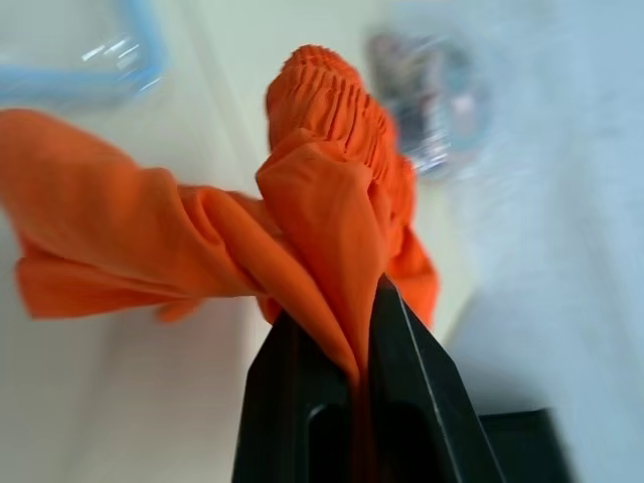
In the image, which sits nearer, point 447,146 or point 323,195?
point 323,195

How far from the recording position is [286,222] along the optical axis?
0.244 ft

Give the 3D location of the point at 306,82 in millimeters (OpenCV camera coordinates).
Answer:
(-3, -48, 120)

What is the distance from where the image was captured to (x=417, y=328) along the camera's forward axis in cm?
6.6

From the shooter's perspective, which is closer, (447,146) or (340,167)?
(340,167)

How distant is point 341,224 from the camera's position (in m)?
0.071

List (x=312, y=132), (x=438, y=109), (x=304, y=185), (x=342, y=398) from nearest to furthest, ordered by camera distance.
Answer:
(x=342, y=398) → (x=304, y=185) → (x=312, y=132) → (x=438, y=109)

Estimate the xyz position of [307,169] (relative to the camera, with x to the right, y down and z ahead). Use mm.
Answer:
(-2, -15, 82)

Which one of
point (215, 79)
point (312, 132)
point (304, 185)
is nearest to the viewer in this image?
point (304, 185)

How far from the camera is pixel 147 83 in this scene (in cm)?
23.2

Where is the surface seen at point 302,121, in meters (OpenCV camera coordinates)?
(-0.004, -0.033, 0.110)

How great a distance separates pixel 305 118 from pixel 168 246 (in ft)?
0.186

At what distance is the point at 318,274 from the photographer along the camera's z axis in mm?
68

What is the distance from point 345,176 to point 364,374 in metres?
0.038

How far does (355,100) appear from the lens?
125 mm

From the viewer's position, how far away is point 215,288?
0.074 meters

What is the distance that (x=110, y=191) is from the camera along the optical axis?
7.9 centimetres

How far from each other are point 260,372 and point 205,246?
24 millimetres

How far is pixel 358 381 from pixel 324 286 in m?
0.016

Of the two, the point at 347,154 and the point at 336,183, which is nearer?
the point at 336,183

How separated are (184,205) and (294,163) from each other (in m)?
0.025

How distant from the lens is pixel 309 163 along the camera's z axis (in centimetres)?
8.4
